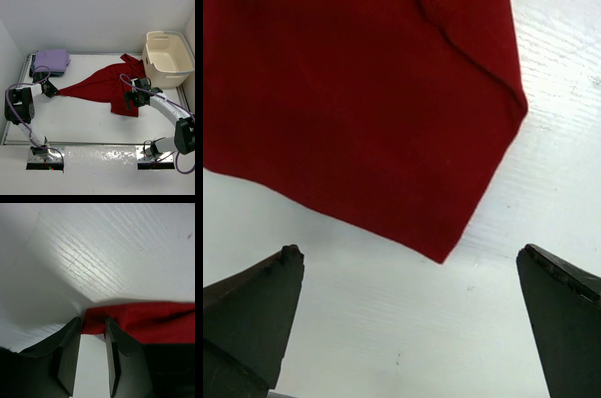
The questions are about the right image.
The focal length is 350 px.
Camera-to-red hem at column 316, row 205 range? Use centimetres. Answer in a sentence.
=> The range from the camera to the red hem at column 316, row 205 is 22.2 centimetres.
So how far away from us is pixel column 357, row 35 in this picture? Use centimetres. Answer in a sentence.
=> Along the camera's viewing axis, pixel column 357, row 35 is 17.9 centimetres out.
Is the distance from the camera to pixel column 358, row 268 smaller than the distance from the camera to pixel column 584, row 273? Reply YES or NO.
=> NO.
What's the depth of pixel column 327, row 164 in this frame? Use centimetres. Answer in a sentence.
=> The distance from the camera to pixel column 327, row 164 is 21.0 centimetres.
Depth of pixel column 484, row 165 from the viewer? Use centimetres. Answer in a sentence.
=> Pixel column 484, row 165 lies at roughly 20.7 centimetres from the camera.
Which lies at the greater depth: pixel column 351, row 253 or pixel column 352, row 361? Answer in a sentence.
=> For pixel column 351, row 253 versus pixel column 352, row 361, the deeper object is pixel column 352, row 361.
